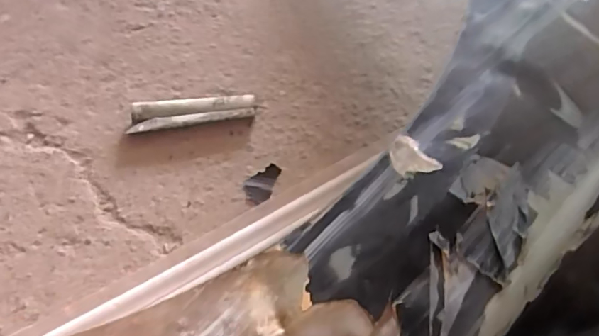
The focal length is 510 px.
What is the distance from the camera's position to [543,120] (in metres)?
0.391

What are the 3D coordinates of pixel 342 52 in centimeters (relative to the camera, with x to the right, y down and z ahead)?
(5.5, -14.7, 64.5)

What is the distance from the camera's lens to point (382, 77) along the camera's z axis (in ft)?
2.057

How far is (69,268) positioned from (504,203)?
390 mm

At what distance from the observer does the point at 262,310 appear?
0.315m

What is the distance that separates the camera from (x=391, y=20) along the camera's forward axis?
682mm

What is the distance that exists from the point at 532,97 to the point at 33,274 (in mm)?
468

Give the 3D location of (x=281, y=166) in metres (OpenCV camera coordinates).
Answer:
(-0.020, -0.002, 0.559)

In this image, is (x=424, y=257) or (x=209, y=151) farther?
(x=209, y=151)

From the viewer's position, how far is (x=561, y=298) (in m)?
0.556

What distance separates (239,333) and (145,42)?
0.470 m

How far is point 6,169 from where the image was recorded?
1.809 ft

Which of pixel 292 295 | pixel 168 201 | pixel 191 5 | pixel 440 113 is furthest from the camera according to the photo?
pixel 191 5

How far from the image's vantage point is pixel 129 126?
1.882 feet

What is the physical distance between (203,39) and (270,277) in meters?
0.426

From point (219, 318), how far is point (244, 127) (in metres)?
0.304

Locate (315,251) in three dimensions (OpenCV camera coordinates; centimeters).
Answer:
(1.1, 5.5, 33.6)

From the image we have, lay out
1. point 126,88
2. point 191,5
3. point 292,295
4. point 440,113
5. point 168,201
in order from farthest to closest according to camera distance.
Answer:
point 191,5 > point 126,88 > point 168,201 > point 440,113 > point 292,295

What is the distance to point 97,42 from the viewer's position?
2.163ft

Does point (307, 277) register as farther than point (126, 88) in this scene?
No

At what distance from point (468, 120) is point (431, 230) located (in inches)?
4.02

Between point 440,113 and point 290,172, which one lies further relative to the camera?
point 290,172

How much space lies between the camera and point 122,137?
1.874 feet
